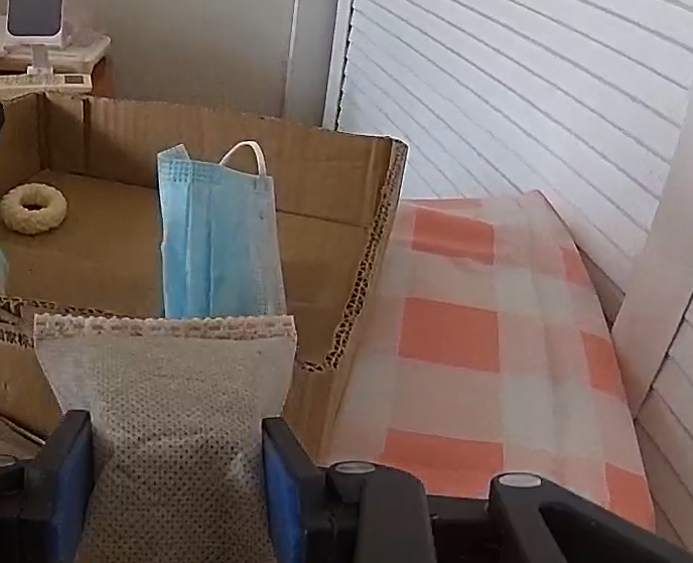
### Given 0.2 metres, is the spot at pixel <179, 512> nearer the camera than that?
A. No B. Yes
B. Yes

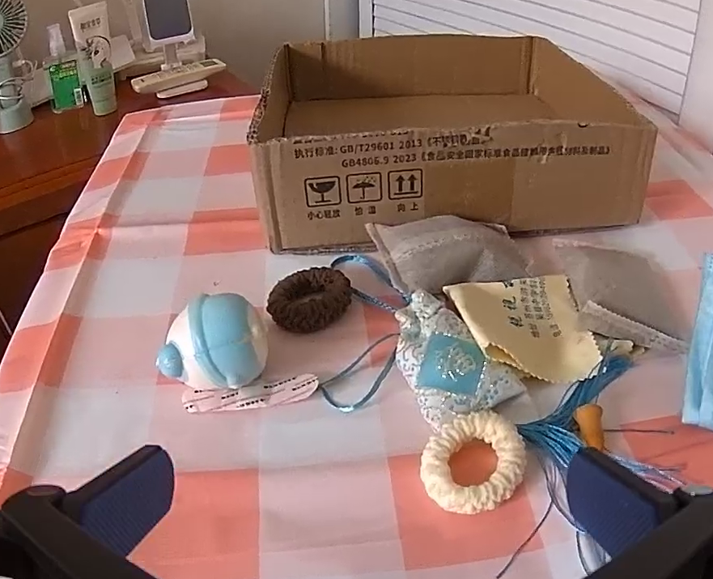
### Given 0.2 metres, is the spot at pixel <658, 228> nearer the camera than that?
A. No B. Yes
A. No

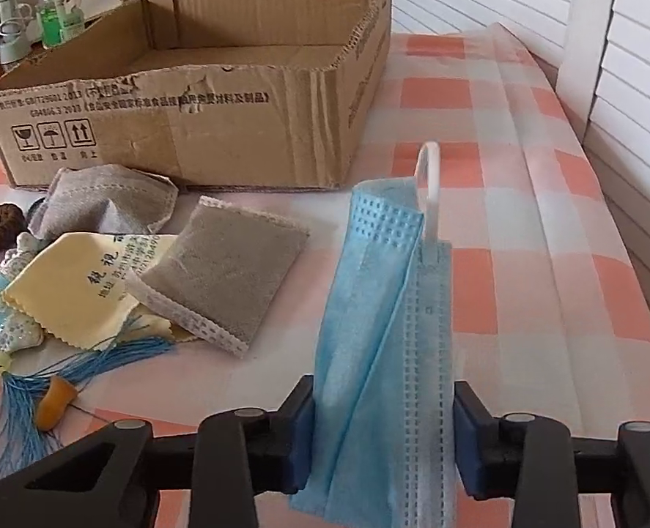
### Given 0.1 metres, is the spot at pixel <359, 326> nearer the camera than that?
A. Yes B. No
B. No

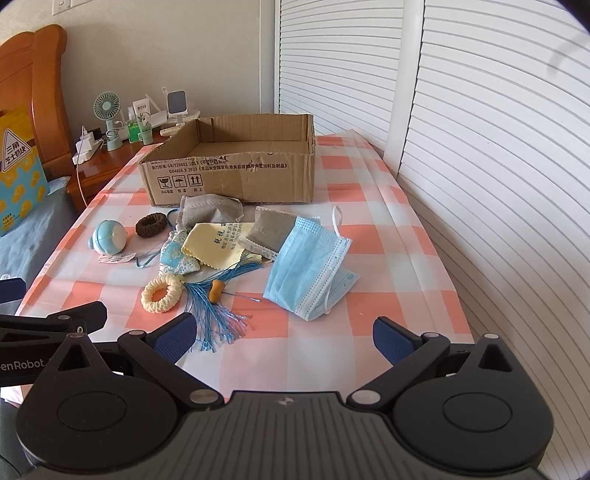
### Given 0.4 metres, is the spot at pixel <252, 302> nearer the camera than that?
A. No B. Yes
B. Yes

